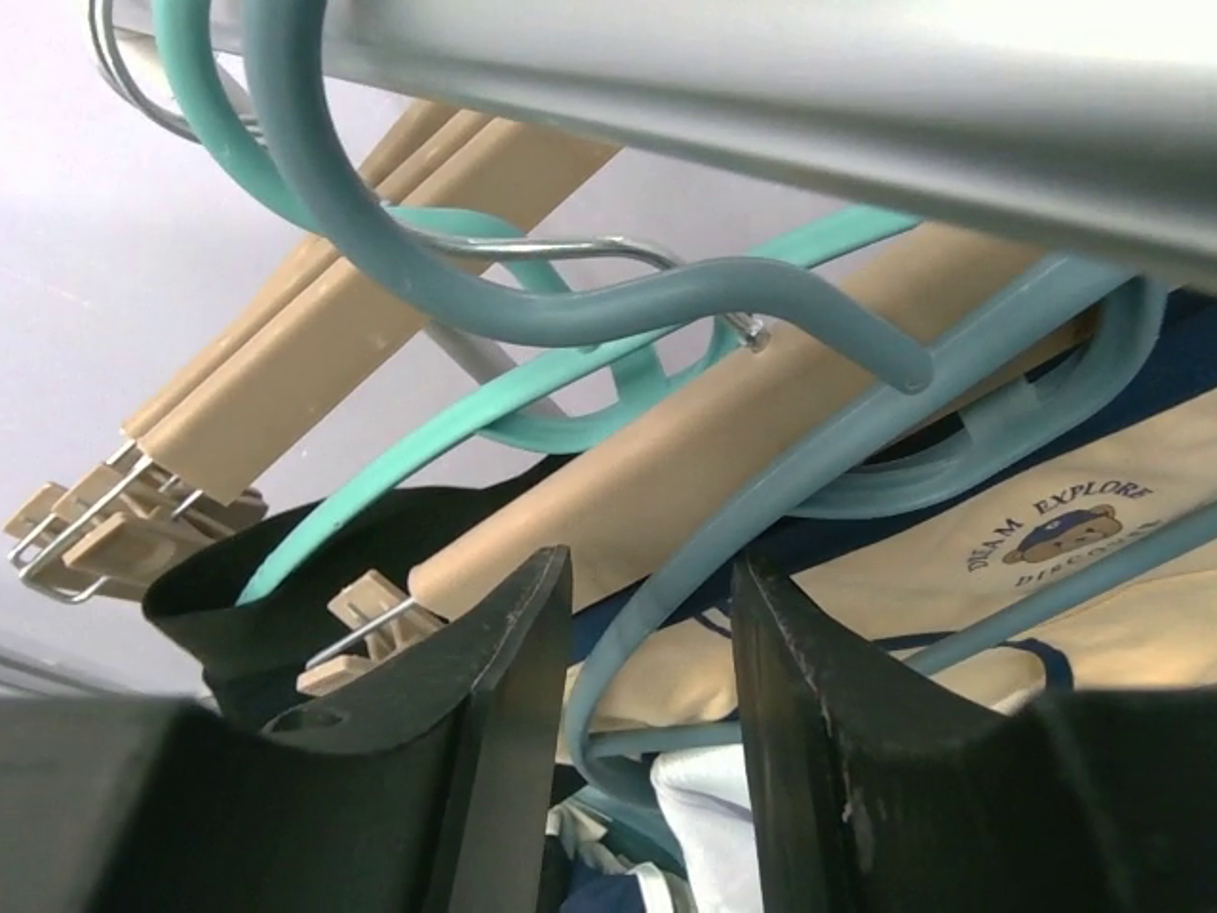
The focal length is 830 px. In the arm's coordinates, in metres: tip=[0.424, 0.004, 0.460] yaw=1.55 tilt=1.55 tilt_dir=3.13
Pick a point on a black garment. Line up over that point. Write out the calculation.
Black garment: at (250, 641)
Going straight down, the gripper lands at: (646, 566)
Offset right in the image ≈ -0.130 m
Offset up in the image ≈ 0.022 m (as if seen from straight overhead; perspective puts the point's pixel below the landing spot)
Image right, in the arm's axes = (cos(yaw), sin(yaw)) = (cos(1.55), sin(1.55)) = (0.021, 1.000)
Image up, in the arm's axes = (-sin(yaw), cos(yaw)) = (-1.000, 0.021)
Move = offset right × image right + offset up × image up = -0.130 × (0.021, 1.000) + 0.022 × (-1.000, 0.021) = (-0.025, -0.130) m
New position = tip + move = (0.424, 0.004) + (-0.025, -0.130) = (0.399, -0.126) m
Length of the move = √((-0.025)² + (-0.130)²) = 0.132 m
Lined up before the move (within 0.02 m)? 0.132 ≥ 0.02, so no
